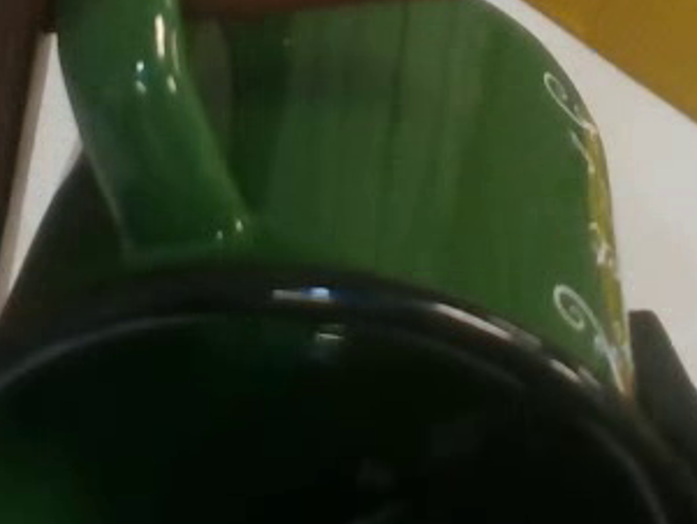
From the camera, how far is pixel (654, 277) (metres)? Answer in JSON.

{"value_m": 0.505}

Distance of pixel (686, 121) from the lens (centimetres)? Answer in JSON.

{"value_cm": 55.8}

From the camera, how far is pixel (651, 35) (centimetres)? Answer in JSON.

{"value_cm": 97.8}

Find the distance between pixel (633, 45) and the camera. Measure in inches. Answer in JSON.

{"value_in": 39.0}

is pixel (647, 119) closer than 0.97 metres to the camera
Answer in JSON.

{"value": true}

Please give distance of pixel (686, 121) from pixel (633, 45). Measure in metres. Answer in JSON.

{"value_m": 0.449}

